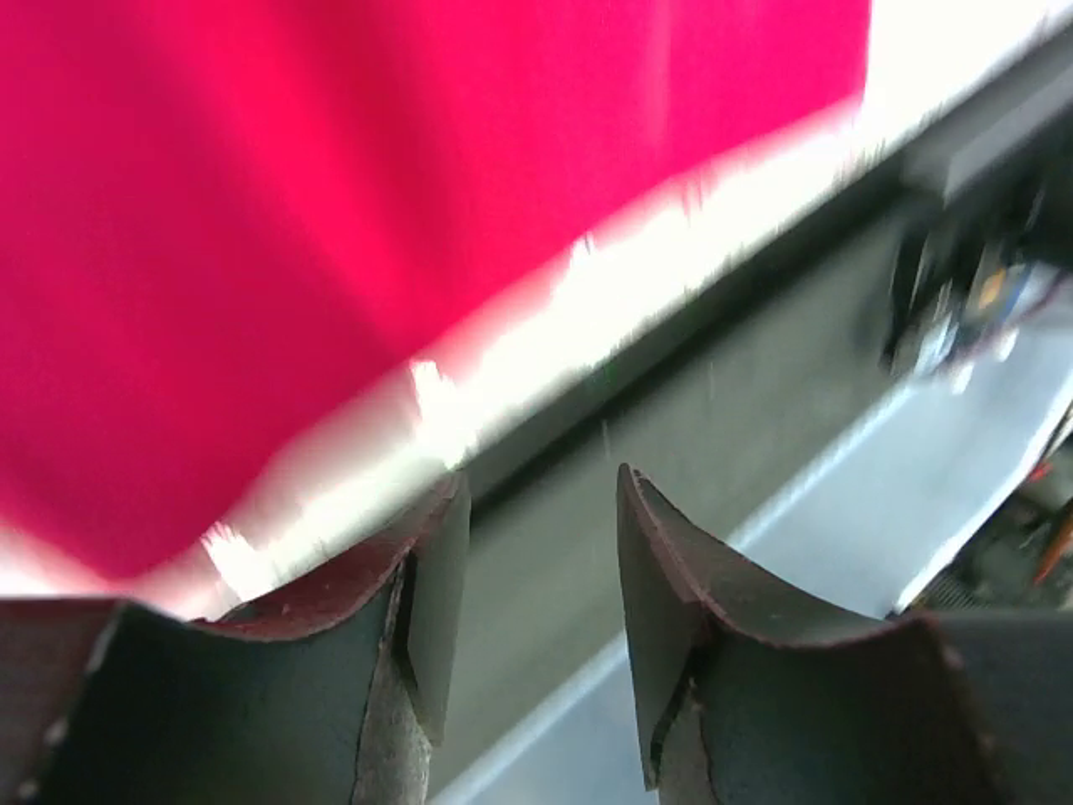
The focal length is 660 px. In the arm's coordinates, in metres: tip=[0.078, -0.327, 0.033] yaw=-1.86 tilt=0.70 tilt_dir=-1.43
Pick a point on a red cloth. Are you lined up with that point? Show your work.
Red cloth: at (262, 193)
Going straight down, the gripper lands at: (476, 432)
Gap right in the picture ≈ -0.038 m
Gap up in the picture ≈ 0.069 m
Picture right, in the arm's axes = (cos(yaw), sin(yaw)) = (cos(-1.86), sin(-1.86)) = (-0.285, -0.958)
Picture up, in the arm's axes = (-sin(yaw), cos(yaw)) = (0.958, -0.285)
Move = gap right · picture right + gap up · picture up = -0.038 · (-0.285, -0.958) + 0.069 · (0.958, -0.285) = (0.077, 0.017) m
Target = tip + move = (0.078, -0.327) + (0.077, 0.017) = (0.155, -0.310) m
Length of the move = √(0.077² + 0.017²) = 0.079 m
Lined up (within 0.02 m)? 0.079 ≥ 0.02, so no
